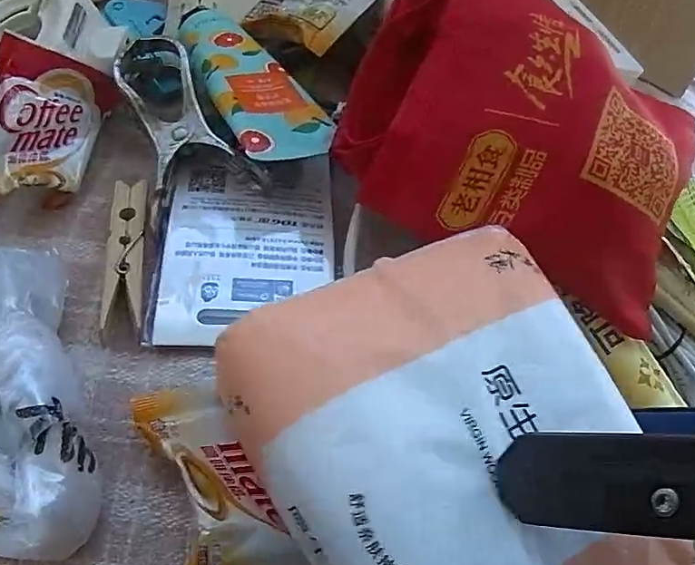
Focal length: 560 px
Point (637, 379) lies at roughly 16.3 centimetres from the camera.
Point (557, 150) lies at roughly 15.0 centimetres from the camera.
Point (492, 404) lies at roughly 11.5 centimetres from the camera.
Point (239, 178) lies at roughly 19.3 centimetres from the camera.
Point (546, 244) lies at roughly 15.7 centimetres from the camera.
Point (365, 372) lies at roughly 11.3 centimetres from the camera.
